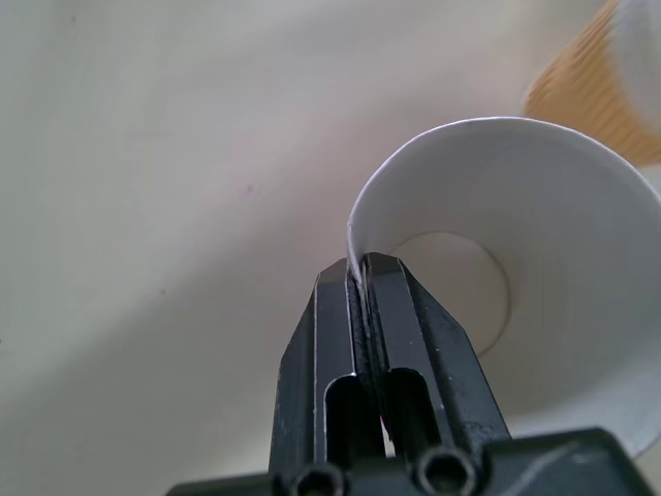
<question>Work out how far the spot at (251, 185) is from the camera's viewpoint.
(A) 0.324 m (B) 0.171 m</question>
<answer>(B)</answer>
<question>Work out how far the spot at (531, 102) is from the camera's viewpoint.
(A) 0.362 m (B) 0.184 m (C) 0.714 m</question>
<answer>(B)</answer>
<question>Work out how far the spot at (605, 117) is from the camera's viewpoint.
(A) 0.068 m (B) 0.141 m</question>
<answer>(B)</answer>
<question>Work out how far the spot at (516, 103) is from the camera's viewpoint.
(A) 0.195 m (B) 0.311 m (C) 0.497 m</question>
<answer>(A)</answer>
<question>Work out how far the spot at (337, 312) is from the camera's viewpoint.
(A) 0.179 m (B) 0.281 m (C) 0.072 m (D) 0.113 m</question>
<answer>(C)</answer>
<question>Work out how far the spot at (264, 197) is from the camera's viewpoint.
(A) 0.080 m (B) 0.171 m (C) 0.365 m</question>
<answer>(B)</answer>
